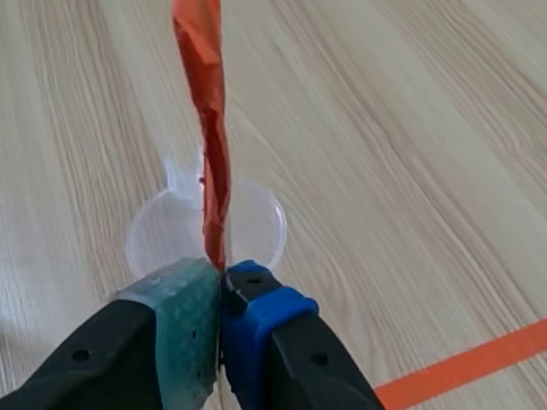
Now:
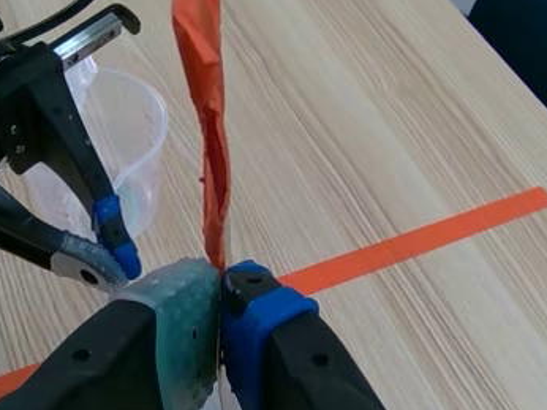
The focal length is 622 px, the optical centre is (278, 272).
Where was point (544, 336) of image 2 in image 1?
out of view
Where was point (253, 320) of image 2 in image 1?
on the gripper
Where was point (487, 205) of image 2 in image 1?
out of view
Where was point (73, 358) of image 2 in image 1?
on the gripper
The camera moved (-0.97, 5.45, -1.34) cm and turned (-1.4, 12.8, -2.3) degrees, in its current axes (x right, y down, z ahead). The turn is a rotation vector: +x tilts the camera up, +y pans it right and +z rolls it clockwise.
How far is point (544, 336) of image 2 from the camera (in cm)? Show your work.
Match in image 1: out of view, so can't triangulate
Depth ≈ 43.3 cm
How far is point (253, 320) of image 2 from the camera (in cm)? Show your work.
Match in image 1: it moves with the camera, so can't triangulate
Depth ≈ 10.2 cm
